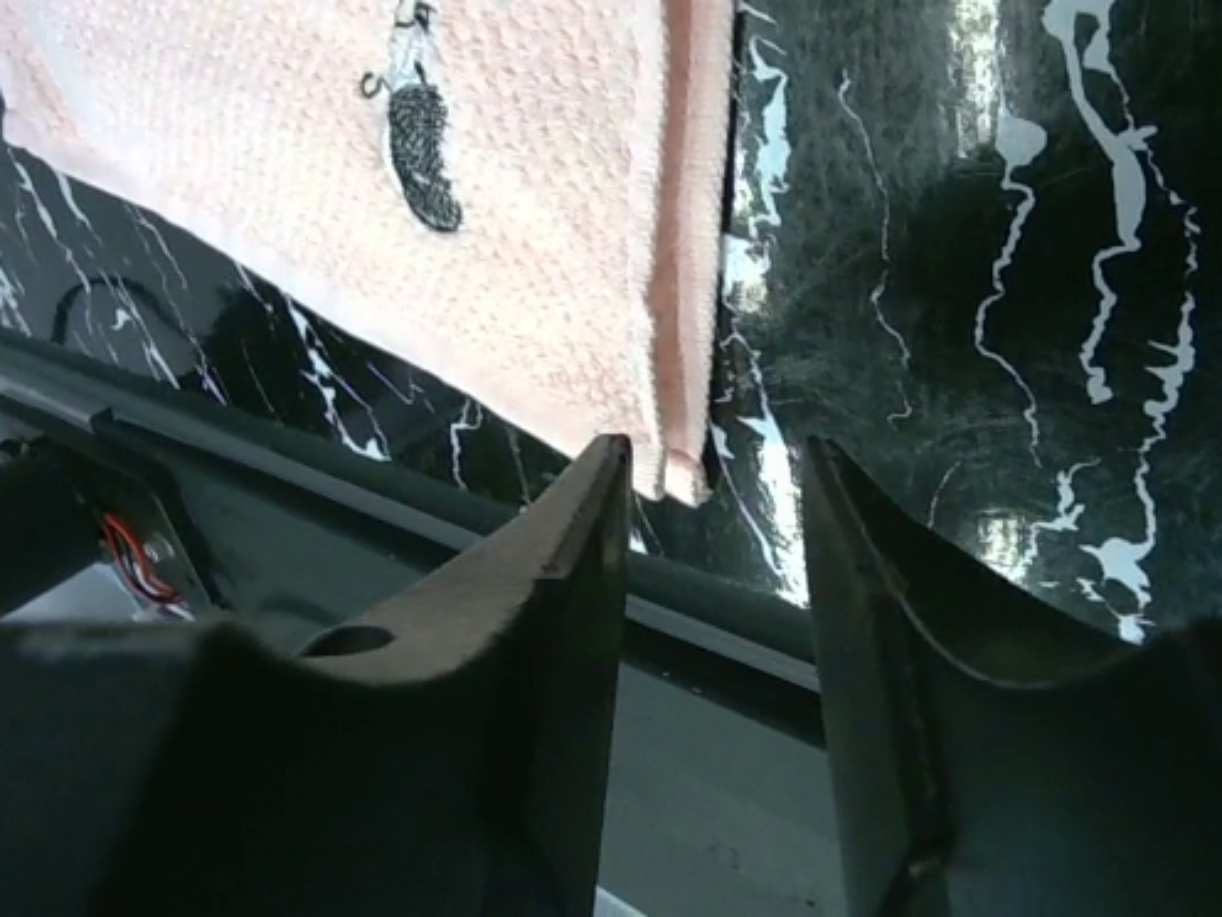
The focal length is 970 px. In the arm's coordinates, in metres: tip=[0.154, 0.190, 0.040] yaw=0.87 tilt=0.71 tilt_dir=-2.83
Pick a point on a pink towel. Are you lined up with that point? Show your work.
Pink towel: pixel (375, 6)
Going straight down, the gripper lands at: (819, 374)
Gap right in the image: about -0.095 m
Gap up in the image: about 0.055 m
Image right, in the arm's axes = (cos(yaw), sin(yaw)) = (cos(0.87), sin(0.87)) = (0.645, 0.764)
Image up, in the arm's axes = (-sin(yaw), cos(yaw)) = (-0.764, 0.645)
Move = gap right * image right + gap up * image up = -0.095 * (0.645, 0.764) + 0.055 * (-0.764, 0.645) = (-0.103, -0.037) m
New position = tip + move = (0.154, 0.190) + (-0.103, -0.037) = (0.051, 0.153) m
Length of the move = sqrt((-0.103)^2 + (-0.037)^2) = 0.109 m
Lined up (within 0.02 m)? 0.109 >= 0.02, so no
